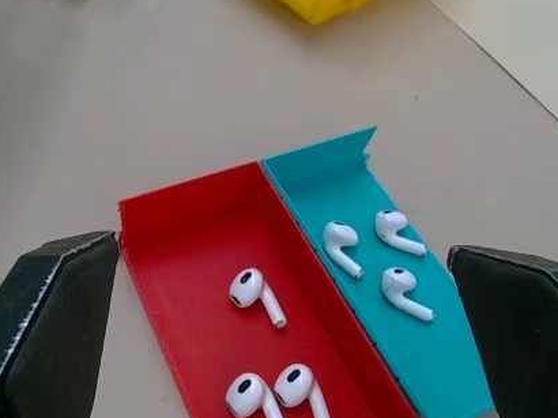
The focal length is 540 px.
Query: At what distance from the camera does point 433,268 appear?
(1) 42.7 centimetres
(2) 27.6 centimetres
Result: (2)
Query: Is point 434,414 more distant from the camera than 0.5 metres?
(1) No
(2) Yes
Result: (1)
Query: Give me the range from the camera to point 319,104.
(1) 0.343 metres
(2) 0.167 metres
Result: (1)
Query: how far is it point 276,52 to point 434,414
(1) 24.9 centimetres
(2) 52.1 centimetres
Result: (1)
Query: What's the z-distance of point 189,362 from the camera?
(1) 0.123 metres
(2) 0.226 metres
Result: (2)
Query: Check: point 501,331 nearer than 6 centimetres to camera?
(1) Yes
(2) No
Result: (2)
